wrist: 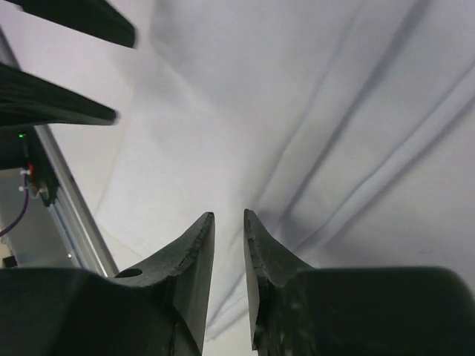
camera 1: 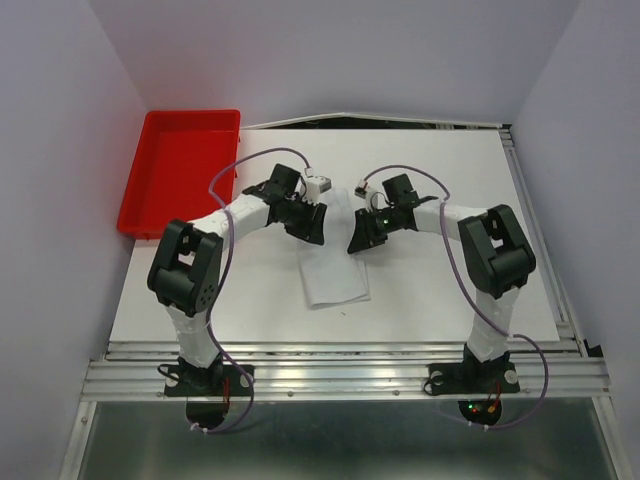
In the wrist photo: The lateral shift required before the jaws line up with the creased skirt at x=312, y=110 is 0.039 m to the right.
